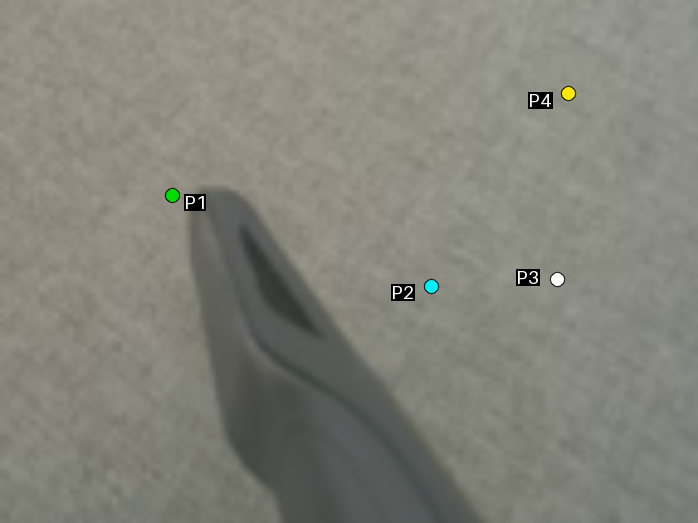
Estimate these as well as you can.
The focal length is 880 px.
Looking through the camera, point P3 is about 15 centimeters away.
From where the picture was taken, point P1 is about 14 centimeters away.
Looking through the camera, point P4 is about 17 centimeters away.
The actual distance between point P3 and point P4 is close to 4 centimeters.
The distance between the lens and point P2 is 14 centimeters.
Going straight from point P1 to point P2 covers 4 centimeters.
